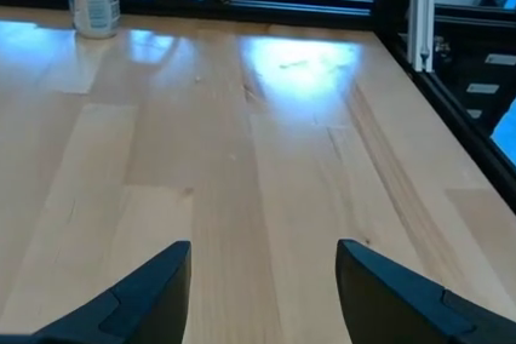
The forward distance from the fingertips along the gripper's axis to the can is 13.3 inches.
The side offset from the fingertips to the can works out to 5.8 inches to the left.
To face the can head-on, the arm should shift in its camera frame up.
